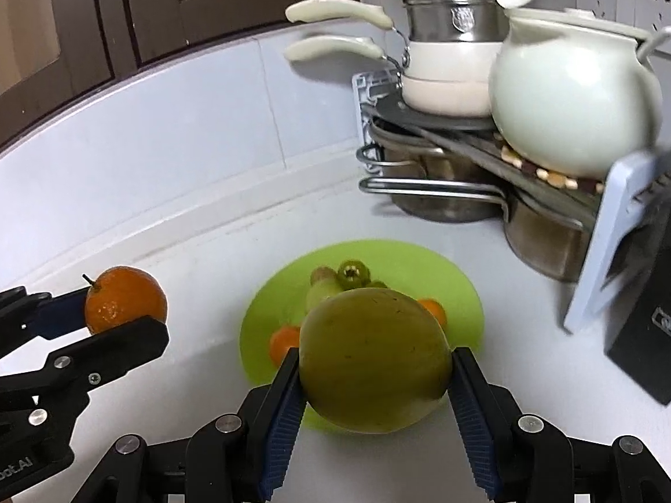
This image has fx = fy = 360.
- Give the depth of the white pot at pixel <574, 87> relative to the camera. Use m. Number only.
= 0.196
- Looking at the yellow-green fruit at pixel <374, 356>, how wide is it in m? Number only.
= 0.045
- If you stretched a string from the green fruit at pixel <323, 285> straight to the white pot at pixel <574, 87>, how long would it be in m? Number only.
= 0.252
